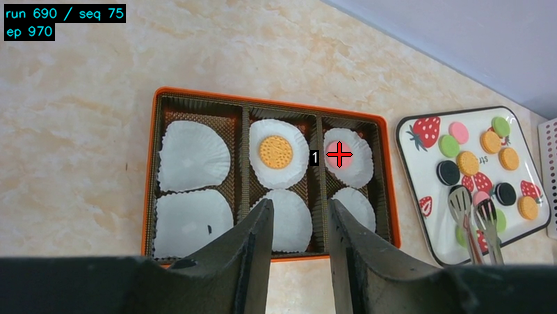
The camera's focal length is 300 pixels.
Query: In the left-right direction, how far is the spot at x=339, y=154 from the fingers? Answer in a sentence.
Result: Laterally, the spot at x=339, y=154 lies away from the gripper tips by 6.1 cm to the right.
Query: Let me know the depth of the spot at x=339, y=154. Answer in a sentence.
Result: As far as I can tell, the spot at x=339, y=154 is 46.4 cm from the camera.
